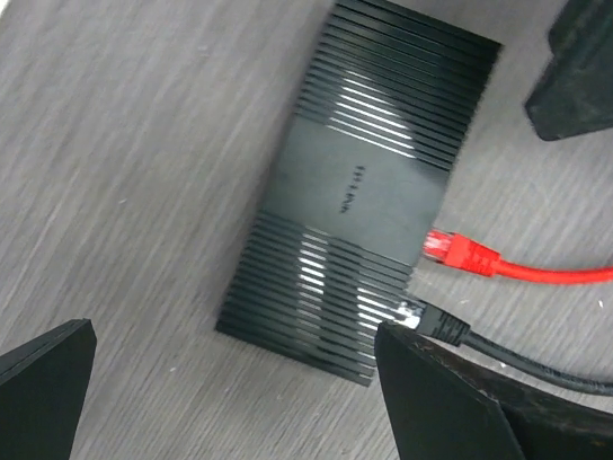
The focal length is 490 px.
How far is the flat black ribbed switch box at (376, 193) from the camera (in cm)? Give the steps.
Physical span ~ 6.6 cm
Edges: (275, 155), (436, 216)
Apparent span = sqrt((436 - 275)**2 + (216 - 155)**2) = 172 px
Depth = focal length * physical span / apparent span = 490 * 6.6 / 172 = 18.8 cm
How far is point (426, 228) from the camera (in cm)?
18.6
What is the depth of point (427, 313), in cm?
19.7
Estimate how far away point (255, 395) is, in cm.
21.8
